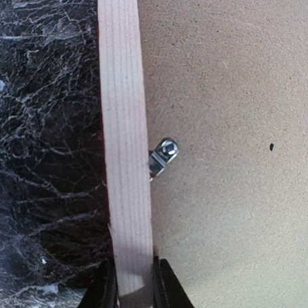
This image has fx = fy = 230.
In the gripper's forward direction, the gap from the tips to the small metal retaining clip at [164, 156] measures 0.9 in.
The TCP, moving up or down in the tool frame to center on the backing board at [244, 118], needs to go 2.3 in up.
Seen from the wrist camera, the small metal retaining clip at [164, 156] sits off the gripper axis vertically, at 1.8 in up.
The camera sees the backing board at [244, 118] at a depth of 3.9 in.
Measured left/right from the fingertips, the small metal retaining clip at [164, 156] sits 0.5 in right.
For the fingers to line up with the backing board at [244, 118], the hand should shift 2.0 in right.
